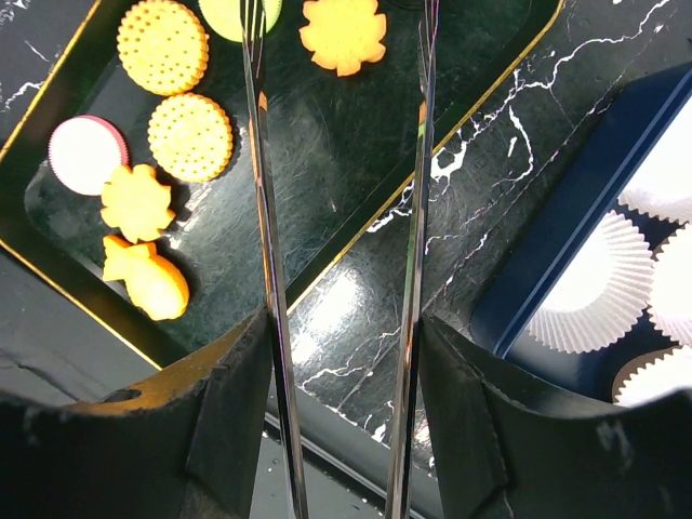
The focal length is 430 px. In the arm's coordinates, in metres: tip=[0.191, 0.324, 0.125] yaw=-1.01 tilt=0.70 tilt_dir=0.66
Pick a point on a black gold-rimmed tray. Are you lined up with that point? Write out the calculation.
Black gold-rimmed tray: at (342, 134)
Going straight down, the gripper lands at: (363, 262)
Gap right in the image ~ -0.011 m
Gap up in the image ~ 0.075 m
Image right, in the arm's axes = (cos(yaw), sin(yaw)) = (cos(-1.01), sin(-1.01)) = (0.532, -0.847)
Image up, in the arm's axes = (-sin(yaw), cos(yaw)) = (0.847, 0.532)
Move = gap right * image right + gap up * image up = -0.011 * (0.532, -0.847) + 0.075 * (0.847, 0.532) = (0.058, 0.049) m
Goal = tip + move = (0.191, 0.324) + (0.058, 0.049) = (0.249, 0.373) m
Distance to move = sqrt(0.058**2 + 0.049**2) = 0.076 m
Lined up (within 0.02 m)? 0.076 >= 0.02, so no
